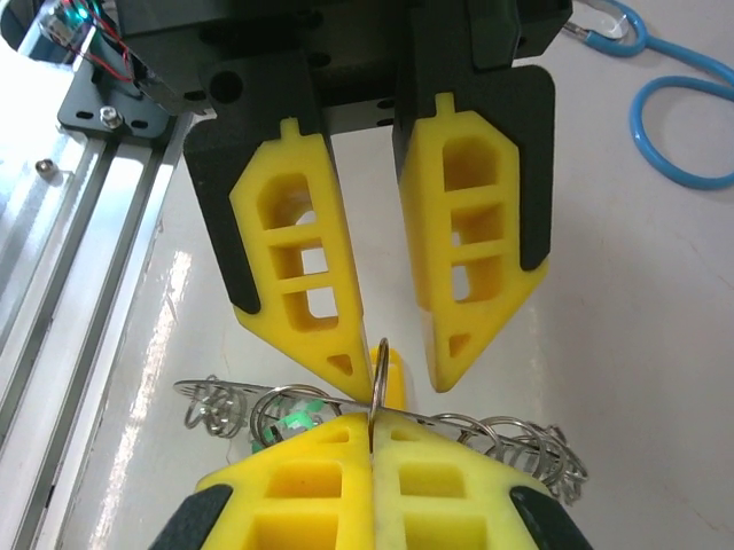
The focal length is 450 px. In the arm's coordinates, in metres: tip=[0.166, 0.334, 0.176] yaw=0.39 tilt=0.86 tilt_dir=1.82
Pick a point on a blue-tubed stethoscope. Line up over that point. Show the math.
Blue-tubed stethoscope: pixel (613, 46)
Spot straight below the gripper: (319, 447)
Error right in the image: about 0.238 m
Error up in the image: about 0.327 m
Image right, in the arm's axes = (cos(yaw), sin(yaw)) = (cos(0.39), sin(0.39)) = (0.925, 0.380)
Image up, in the arm's axes = (-sin(yaw), cos(yaw)) = (-0.380, 0.925)
Move = error right * image right + error up * image up = 0.238 * (0.925, 0.380) + 0.327 * (-0.380, 0.925) = (0.096, 0.393) m
New position = tip + move = (0.166, 0.334) + (0.096, 0.393) = (0.262, 0.727) m
Distance to move = sqrt(0.096^2 + 0.393^2) = 0.405 m
Lined up already (within 0.02 m)? 0.405 >= 0.02, so no
